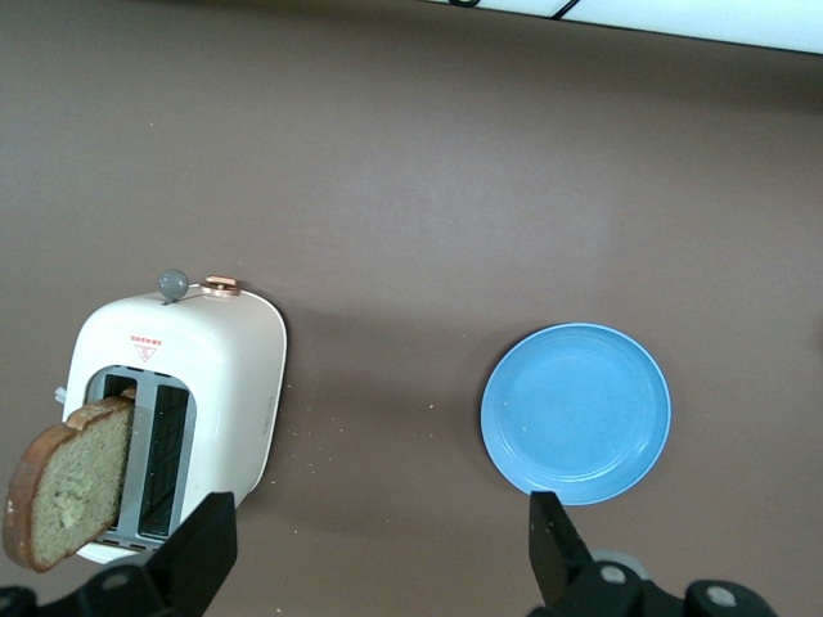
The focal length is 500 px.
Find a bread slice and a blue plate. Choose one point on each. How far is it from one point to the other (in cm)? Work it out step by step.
Bread slice: pixel (67, 481), depth ~ 33.9 cm
Blue plate: pixel (575, 411), depth ~ 53.8 cm
Gap across the image ~ 41.3 cm
Depth gap = 53.8 - 33.9 = 19.9 cm
Straight-line distance = sqrt(gap across the image**2 + depth gap**2) = sqrt(41.3**2 + 19.9**2) = 45.8 cm
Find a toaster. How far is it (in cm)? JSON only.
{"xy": [198, 347], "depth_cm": 37.7}
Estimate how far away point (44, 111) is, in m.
0.52
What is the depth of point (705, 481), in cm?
55.1
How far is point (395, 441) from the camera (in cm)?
55.1
